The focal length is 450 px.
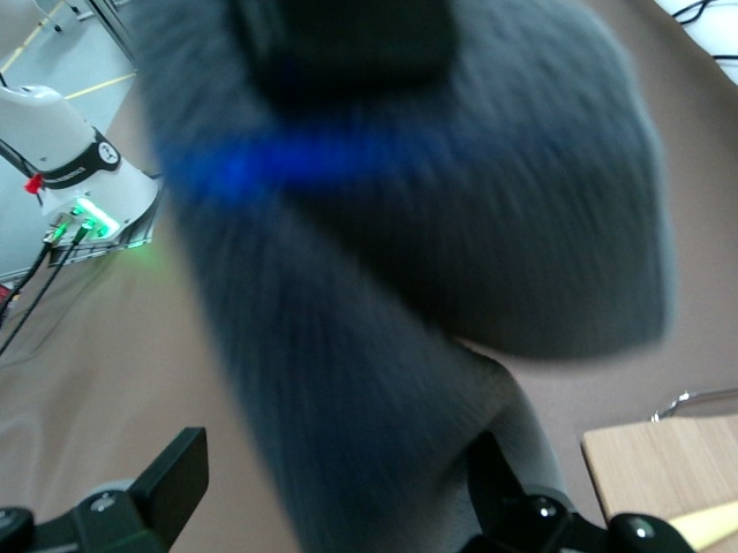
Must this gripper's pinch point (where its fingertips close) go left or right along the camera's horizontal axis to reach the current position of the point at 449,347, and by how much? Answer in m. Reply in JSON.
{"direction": "right", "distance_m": 0.033}

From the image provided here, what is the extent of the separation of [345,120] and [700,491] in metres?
0.42

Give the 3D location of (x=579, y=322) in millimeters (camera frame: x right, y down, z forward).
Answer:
(57, 12, 121)

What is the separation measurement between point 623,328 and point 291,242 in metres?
0.09

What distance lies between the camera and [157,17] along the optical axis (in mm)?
99

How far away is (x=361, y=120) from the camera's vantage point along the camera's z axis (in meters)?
0.10

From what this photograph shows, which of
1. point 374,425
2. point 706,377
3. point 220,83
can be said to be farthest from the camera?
point 706,377

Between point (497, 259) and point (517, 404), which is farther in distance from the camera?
point (517, 404)

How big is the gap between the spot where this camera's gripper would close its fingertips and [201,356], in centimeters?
47.7

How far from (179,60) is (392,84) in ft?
0.16

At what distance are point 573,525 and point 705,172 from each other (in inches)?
22.47

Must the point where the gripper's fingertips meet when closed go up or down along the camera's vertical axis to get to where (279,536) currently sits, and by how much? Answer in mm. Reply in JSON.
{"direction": "down", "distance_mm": 192}

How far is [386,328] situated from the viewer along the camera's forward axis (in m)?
0.12

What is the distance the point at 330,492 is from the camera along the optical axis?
13.1 centimetres

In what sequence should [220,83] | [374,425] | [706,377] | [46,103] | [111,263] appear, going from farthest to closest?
1. [111,263]
2. [46,103]
3. [706,377]
4. [374,425]
5. [220,83]

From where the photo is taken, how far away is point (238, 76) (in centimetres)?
9.7

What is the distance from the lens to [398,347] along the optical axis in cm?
12.0

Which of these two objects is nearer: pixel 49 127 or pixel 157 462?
pixel 157 462

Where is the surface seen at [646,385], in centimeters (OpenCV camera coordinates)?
(25.5, 9.9, 41.0)

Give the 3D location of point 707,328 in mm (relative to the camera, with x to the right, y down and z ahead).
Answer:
(320, 48, 421)

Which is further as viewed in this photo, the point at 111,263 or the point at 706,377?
the point at 111,263

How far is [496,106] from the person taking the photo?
0.330ft

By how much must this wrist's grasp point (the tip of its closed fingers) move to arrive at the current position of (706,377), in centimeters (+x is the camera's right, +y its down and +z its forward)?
(31.3, 3.0, 23.5)

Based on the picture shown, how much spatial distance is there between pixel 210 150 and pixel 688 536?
419mm

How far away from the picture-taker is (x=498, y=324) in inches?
4.81

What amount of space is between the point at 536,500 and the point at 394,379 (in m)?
0.04

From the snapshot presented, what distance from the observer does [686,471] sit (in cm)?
36.0
